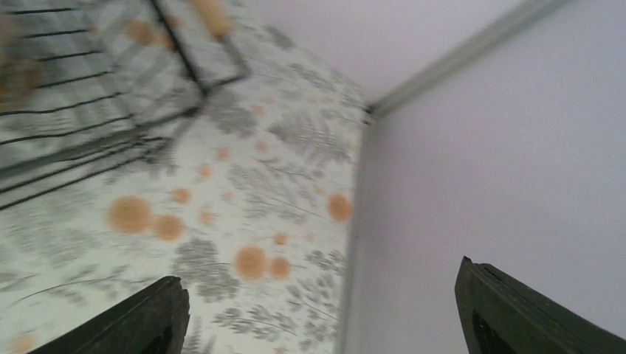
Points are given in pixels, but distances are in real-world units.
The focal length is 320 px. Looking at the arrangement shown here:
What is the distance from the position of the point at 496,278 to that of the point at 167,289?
84 millimetres

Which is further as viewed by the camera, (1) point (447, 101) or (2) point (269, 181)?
(1) point (447, 101)

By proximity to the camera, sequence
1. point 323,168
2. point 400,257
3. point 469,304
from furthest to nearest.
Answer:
point 323,168 > point 400,257 > point 469,304

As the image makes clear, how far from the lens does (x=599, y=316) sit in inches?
10.73

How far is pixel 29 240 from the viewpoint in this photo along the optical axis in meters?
0.280

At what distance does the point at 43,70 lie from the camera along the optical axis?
1.073 ft

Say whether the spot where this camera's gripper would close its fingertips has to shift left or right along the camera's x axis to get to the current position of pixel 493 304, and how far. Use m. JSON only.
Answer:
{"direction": "right", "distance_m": 0.042}

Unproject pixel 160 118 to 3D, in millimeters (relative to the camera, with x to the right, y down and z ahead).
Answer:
(-187, -75, 383)

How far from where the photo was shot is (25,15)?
33.4 centimetres

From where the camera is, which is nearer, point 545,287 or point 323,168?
point 545,287

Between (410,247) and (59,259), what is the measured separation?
0.419m

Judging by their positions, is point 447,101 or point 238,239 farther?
point 447,101

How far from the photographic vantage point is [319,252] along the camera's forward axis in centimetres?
45.7

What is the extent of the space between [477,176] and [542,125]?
95 mm

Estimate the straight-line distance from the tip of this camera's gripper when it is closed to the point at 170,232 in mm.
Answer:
303

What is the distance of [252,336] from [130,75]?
0.342 metres

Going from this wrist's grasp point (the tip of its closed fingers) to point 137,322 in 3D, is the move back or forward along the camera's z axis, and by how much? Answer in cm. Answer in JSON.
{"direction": "back", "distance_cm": 2.6}

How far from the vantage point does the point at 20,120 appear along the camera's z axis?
303 mm

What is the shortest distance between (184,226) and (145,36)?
252 mm

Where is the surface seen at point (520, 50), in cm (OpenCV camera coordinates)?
(29.2, -18.4, 44.5)

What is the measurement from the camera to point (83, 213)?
30.9cm

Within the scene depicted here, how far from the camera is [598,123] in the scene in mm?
330

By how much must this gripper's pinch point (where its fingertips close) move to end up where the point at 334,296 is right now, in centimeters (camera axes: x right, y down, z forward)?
(2.6, 13.2, 35.2)

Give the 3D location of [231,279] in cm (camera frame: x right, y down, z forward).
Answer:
(-9.8, 11.7, 37.3)

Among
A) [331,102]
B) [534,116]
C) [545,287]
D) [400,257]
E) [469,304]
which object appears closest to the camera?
[469,304]

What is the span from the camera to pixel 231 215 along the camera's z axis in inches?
15.65

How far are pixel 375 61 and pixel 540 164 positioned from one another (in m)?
0.331
